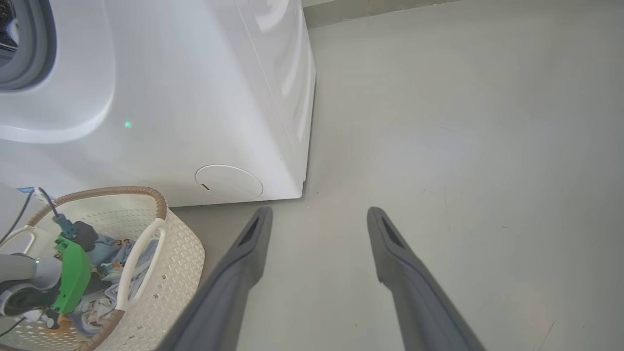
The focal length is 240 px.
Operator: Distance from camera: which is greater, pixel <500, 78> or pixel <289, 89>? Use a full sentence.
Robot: Depth comparison of pixel <500, 78> and pixel <289, 89>: the farther is pixel <500, 78>.
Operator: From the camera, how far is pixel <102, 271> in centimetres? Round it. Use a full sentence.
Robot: The range from the camera to pixel <102, 271> is 36 centimeters.
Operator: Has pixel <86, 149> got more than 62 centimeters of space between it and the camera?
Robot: No
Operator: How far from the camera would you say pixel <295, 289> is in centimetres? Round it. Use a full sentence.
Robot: Pixel <295, 289> lies at roughly 33 centimeters from the camera.
